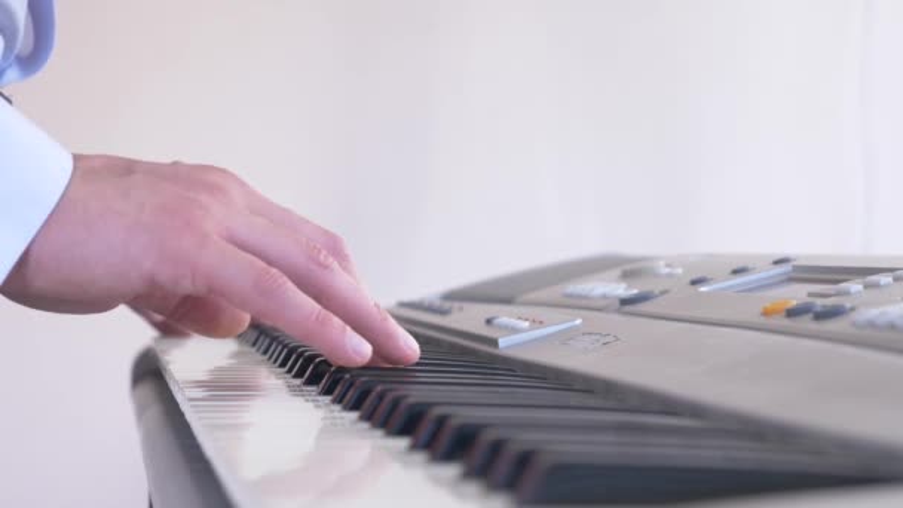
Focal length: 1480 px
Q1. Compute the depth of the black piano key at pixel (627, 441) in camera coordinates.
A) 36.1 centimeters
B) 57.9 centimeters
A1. A) 36.1 centimeters

